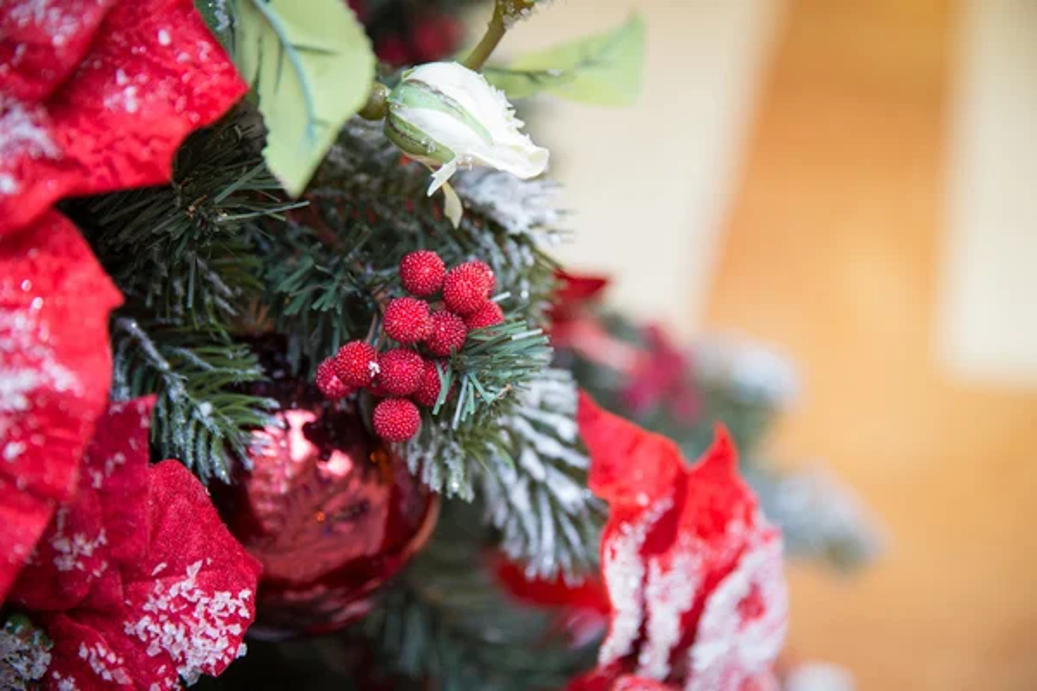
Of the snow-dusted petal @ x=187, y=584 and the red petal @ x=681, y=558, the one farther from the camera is the red petal.
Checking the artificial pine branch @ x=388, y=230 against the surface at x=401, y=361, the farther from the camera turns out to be the artificial pine branch @ x=388, y=230.
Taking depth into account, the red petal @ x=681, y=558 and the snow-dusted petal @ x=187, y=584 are 12.0 centimeters apart.
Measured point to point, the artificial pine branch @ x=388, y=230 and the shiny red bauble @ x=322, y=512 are 7.4 centimeters apart.
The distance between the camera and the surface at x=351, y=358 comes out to 28.6 centimeters.
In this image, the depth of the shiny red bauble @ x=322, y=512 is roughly 31.0 centimeters.
